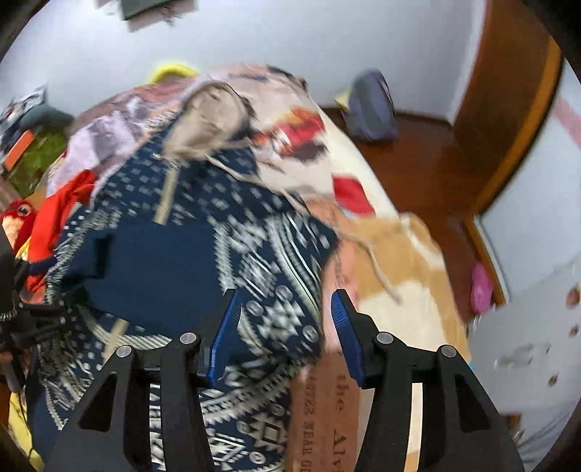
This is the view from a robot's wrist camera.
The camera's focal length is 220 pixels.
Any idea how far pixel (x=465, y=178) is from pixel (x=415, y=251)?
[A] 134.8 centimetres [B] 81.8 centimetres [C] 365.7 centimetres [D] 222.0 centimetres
A
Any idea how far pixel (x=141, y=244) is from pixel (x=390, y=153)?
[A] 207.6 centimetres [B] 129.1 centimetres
B
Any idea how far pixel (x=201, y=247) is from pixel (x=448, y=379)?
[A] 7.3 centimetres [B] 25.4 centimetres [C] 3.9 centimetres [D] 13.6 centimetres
B
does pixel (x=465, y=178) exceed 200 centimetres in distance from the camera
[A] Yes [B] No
B
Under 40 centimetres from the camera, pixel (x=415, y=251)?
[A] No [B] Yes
B
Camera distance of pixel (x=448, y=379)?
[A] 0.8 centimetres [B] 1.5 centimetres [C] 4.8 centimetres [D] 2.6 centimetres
C
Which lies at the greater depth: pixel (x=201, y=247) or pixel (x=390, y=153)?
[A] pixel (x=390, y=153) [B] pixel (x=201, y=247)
A
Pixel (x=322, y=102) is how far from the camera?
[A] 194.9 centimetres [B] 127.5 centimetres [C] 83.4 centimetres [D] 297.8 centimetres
B
